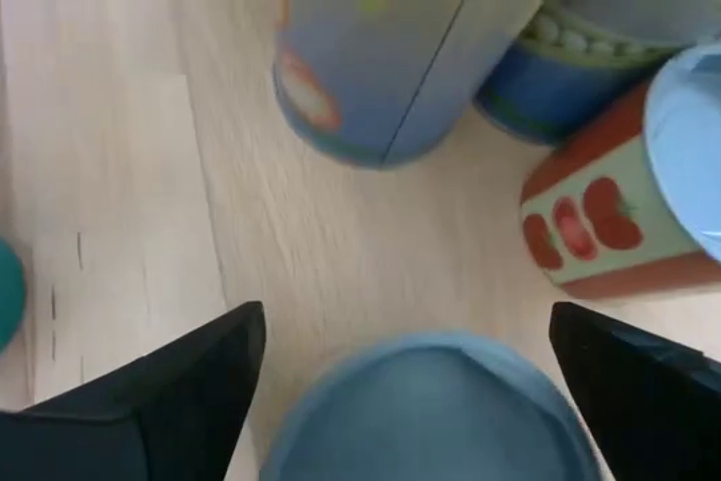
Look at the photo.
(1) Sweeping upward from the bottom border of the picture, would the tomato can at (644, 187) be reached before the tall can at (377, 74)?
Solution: Yes
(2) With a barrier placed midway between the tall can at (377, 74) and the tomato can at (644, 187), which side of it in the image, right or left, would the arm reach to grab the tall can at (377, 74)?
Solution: Left
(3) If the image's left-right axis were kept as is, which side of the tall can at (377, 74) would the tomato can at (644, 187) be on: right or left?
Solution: Right
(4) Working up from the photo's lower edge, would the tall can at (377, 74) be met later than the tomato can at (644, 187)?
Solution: Yes
